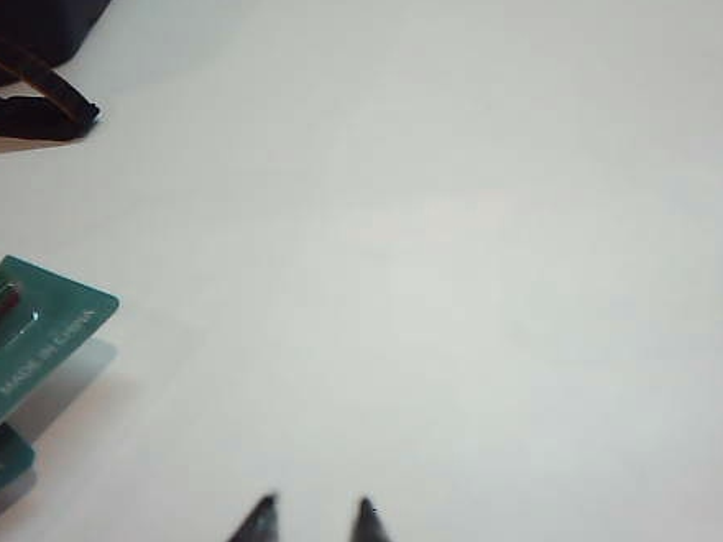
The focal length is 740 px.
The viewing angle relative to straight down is 45 degrees.
